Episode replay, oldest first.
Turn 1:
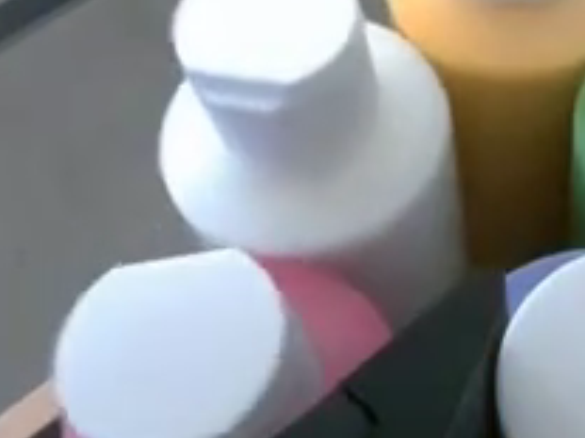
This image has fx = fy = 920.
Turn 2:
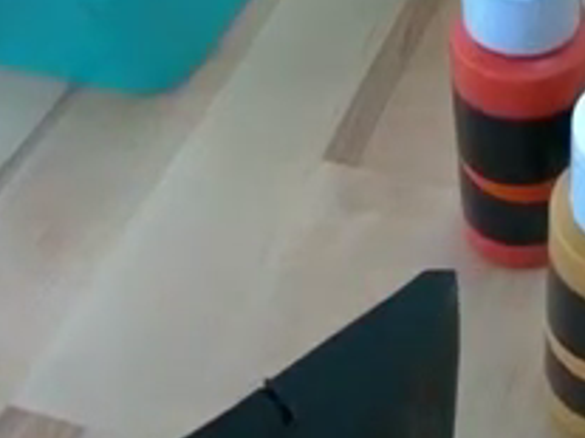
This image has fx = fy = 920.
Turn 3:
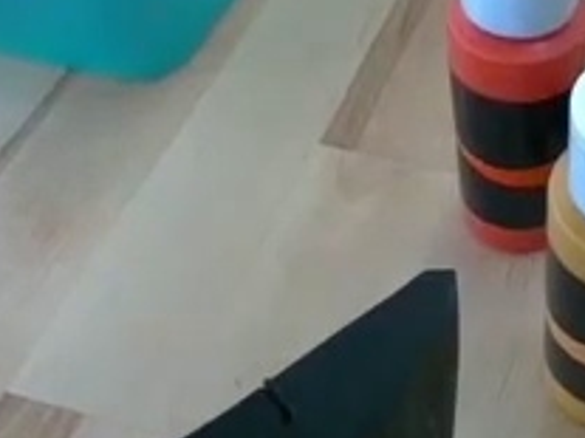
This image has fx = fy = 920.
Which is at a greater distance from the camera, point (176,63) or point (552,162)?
point (176,63)

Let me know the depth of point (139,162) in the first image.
~56.5 inches

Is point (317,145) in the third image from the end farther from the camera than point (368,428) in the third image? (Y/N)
Y

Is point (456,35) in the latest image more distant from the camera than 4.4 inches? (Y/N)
Y

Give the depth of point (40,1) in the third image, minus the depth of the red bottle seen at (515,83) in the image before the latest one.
4.0 inches

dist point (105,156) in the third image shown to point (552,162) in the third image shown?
~5.5 inches

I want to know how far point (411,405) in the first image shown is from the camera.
~2.9 inches

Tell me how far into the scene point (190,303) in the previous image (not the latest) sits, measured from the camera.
~10.6 inches

